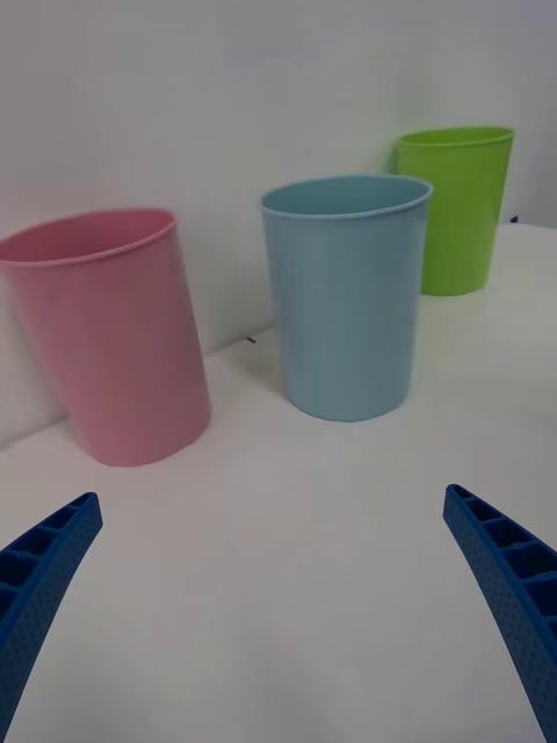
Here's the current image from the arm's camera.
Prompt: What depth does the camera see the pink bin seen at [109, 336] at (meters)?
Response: 0.399 m

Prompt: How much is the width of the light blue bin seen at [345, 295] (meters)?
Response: 0.147 m

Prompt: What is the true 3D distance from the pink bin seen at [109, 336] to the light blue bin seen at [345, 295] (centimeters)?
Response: 21.3 cm

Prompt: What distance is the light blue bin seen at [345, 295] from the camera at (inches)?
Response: 16.3 in

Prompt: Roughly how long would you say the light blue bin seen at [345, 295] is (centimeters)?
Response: 26.8 cm

